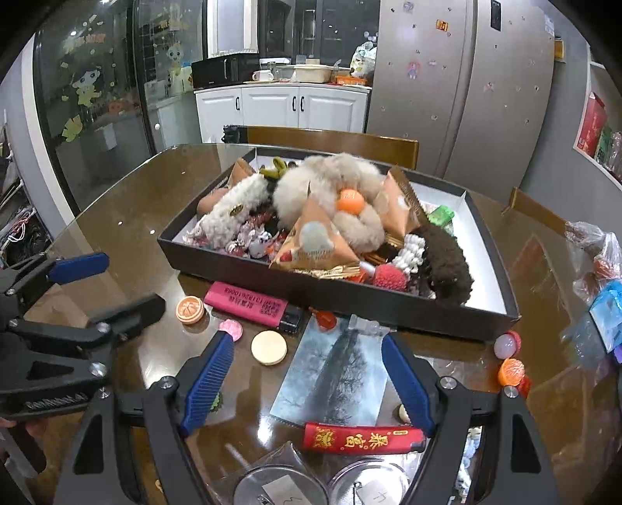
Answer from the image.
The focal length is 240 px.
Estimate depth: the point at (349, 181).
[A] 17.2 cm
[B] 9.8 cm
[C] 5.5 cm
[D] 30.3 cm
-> A
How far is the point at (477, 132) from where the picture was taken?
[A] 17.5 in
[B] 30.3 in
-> B
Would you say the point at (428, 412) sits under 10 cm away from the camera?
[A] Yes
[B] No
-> A
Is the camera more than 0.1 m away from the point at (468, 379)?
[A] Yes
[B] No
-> A
